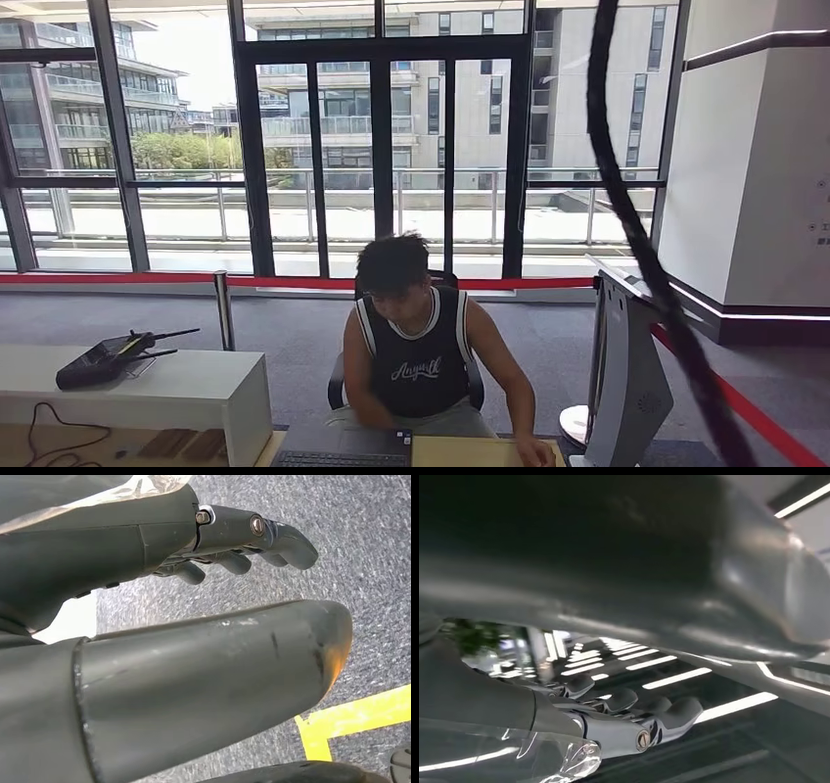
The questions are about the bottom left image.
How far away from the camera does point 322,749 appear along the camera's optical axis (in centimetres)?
52.7

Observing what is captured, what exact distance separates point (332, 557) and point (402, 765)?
39.9 cm

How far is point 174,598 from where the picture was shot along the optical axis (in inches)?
38.96

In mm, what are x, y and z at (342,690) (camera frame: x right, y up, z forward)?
(250, -112, 521)

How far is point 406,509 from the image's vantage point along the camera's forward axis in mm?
504

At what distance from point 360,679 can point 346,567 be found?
0.727ft

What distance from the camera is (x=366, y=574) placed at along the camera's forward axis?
53.4cm

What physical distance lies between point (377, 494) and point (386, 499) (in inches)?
1.02

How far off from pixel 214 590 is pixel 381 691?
20.16 inches

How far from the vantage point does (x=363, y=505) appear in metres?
0.57

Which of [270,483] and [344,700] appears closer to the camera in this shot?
[344,700]

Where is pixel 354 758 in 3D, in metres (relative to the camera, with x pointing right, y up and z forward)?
(0.255, -0.222, 0.483)

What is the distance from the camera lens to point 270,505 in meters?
0.76

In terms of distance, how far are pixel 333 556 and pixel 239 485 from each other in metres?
0.41

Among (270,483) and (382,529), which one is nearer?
(382,529)

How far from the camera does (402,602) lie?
476 mm

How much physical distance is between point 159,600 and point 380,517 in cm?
72.1

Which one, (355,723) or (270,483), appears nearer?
(355,723)

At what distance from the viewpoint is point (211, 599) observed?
2.789 feet

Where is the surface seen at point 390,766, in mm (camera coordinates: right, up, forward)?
(290, -217, 435)

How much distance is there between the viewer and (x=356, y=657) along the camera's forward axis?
51.4cm
